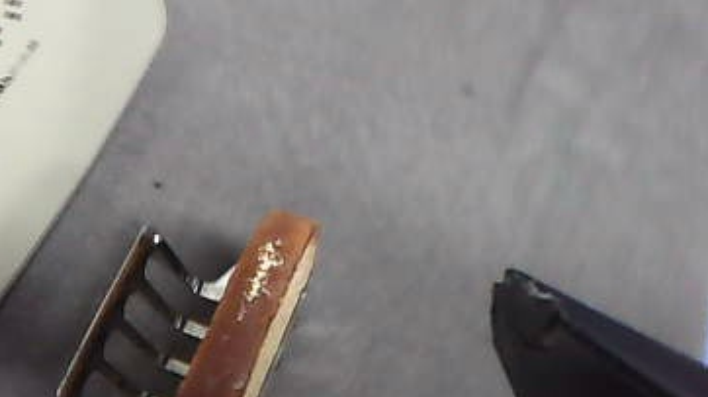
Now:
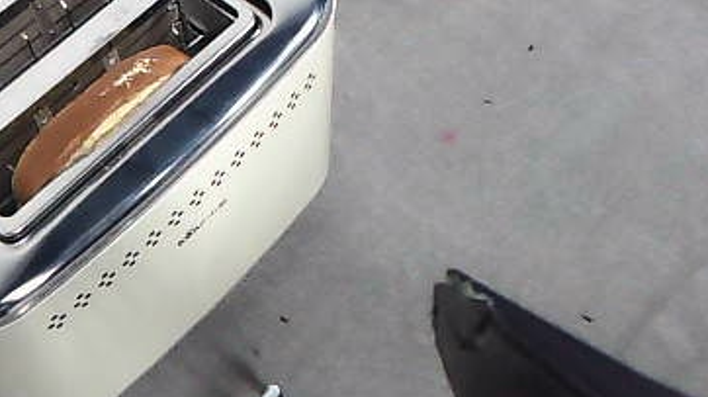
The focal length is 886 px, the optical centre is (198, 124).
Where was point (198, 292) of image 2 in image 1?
[44, 168]
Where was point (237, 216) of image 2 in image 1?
[61, 61]
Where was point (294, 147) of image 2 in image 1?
out of view
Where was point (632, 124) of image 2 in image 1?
out of view
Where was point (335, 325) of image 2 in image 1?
[213, 176]
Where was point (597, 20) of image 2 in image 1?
out of view
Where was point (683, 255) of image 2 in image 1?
[549, 5]
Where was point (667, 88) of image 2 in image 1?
out of view
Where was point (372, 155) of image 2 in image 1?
out of view
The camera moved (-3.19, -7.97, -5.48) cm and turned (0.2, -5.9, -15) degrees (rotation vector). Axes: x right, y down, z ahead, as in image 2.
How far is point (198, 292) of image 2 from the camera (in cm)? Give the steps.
Match in image 1: (44, 168)
Lens distortion: small
Corrected for the turn = (44, 168) rotated by (-0.2, 5.9, 15) degrees = (129, 141)
Parallax in y = 141 - 292 = -151 px
Pixels from centre = 141 - 124 = 17 px
Depth = (focal length * move down - pixels from centre * move ahead) / parallax = (886 * (-7.97) - 17 * (-5.48)) / (-151) = (-7061.42 - (-93.16)) / (-151) = -6968.26 / (-151) = 46.1 cm
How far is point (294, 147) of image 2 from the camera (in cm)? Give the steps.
Match in image 1: out of view, so can't triangulate
Depth by eye ≈ 45.5 cm
